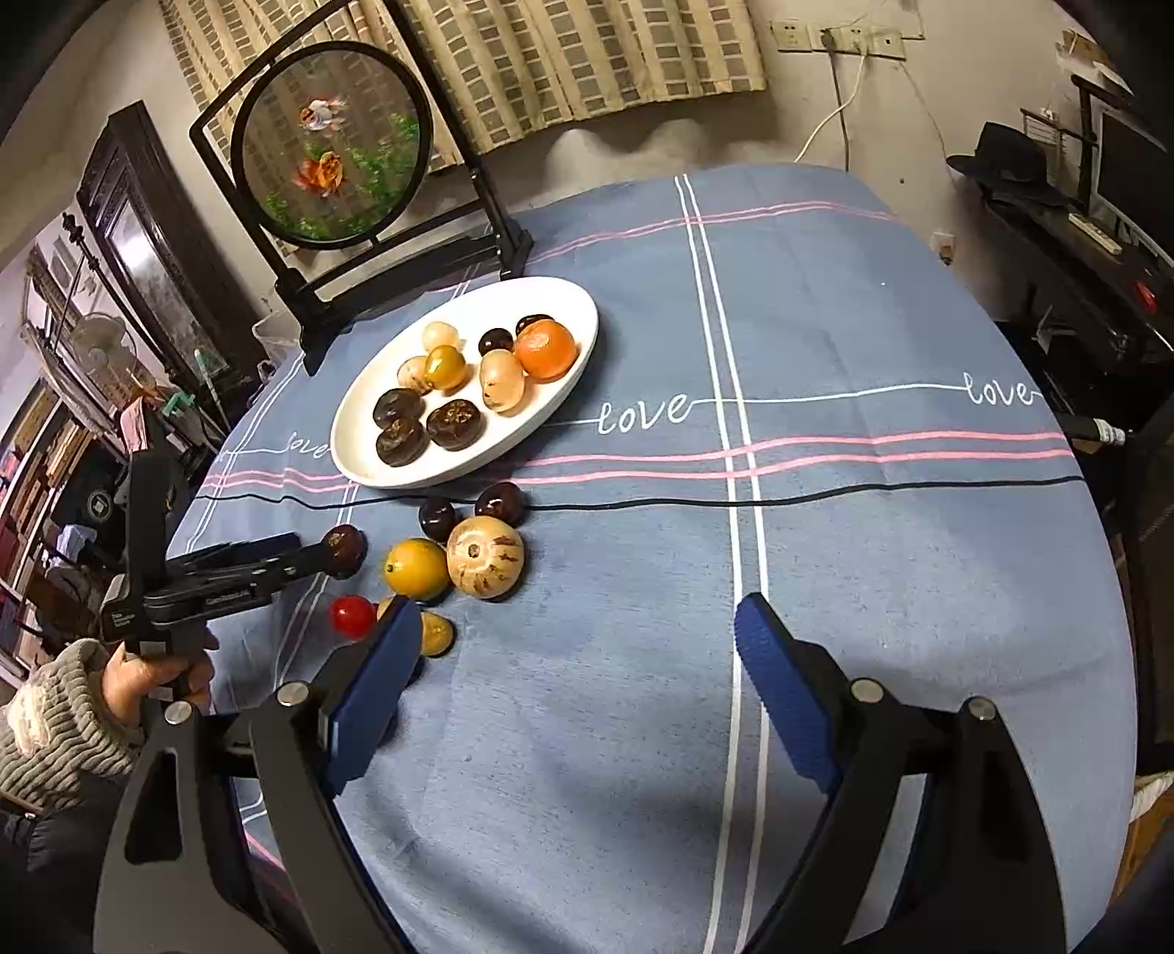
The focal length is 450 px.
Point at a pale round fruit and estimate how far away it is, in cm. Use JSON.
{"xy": [486, 555], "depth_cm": 23.5}
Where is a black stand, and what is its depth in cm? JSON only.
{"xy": [323, 319], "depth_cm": 58.9}
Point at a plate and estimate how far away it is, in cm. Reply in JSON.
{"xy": [495, 306], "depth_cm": 43.0}
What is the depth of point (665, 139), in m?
0.85
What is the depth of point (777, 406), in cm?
25.2
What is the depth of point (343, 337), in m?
0.58
